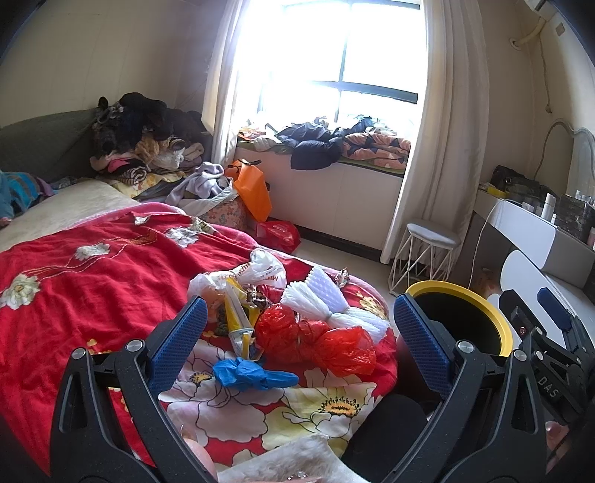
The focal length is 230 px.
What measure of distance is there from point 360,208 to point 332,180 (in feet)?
0.935

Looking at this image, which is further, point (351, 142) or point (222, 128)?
point (222, 128)

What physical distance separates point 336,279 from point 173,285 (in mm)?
299

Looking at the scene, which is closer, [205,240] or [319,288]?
[319,288]

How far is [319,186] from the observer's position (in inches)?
66.52

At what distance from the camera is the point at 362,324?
10.90 inches

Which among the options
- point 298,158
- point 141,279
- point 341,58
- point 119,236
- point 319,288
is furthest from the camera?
point 341,58

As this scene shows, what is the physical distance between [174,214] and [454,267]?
165.9 cm

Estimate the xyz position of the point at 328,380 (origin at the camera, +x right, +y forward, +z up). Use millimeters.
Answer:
(33, 209, -153)

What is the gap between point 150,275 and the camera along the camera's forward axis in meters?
0.362

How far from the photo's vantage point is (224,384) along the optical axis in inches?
6.21

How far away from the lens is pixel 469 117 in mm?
979

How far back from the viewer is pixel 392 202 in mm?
1479

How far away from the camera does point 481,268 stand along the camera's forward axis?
108.4 cm

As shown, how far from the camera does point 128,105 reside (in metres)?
1.162

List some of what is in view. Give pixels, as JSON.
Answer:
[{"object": "red floral blanket", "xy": [93, 275]}]

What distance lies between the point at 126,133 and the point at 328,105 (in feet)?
6.205

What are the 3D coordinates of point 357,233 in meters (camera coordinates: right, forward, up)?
(0.456, 1.685, 0.027)
